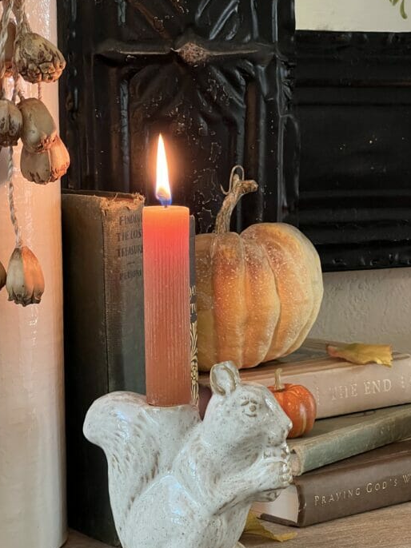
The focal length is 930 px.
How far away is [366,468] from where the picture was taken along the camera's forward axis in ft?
2.14

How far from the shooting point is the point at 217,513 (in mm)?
519

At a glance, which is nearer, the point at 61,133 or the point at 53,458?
the point at 53,458

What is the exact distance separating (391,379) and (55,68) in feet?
1.32

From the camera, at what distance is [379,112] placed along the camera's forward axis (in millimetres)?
950

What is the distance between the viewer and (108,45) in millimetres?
812

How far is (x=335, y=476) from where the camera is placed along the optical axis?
64 cm

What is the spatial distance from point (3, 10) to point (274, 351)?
391mm

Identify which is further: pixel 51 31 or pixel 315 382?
pixel 315 382

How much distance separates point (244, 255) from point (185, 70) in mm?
194

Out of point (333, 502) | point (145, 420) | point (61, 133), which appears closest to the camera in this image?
point (145, 420)

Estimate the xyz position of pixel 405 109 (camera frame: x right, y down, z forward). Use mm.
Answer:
(204, -168, 959)

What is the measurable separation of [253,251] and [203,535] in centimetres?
30

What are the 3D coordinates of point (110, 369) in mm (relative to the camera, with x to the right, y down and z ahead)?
(-60, 61, 591)

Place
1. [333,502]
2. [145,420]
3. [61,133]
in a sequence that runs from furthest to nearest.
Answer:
[61,133] → [333,502] → [145,420]

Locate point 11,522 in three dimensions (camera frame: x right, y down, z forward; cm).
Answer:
(-12, 15, 55)

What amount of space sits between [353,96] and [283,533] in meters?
0.48

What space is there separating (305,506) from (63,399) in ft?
0.57

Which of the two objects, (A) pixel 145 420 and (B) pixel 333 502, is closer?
(A) pixel 145 420

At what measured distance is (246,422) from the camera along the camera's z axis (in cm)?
50

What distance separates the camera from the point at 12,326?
1.78 ft

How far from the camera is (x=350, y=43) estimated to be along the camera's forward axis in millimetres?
917

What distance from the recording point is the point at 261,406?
1.66ft
